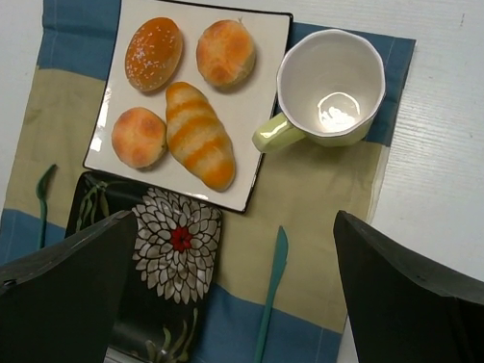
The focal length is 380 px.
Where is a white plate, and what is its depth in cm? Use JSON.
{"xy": [242, 110], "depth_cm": 40.8}
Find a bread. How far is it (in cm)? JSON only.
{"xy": [155, 48], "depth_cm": 39.9}
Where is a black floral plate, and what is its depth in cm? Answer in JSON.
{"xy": [178, 236], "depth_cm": 42.8}
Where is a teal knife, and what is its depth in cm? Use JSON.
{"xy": [281, 252], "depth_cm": 39.6}
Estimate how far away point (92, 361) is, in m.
0.109
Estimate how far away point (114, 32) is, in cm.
46.1
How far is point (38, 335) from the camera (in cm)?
8.0
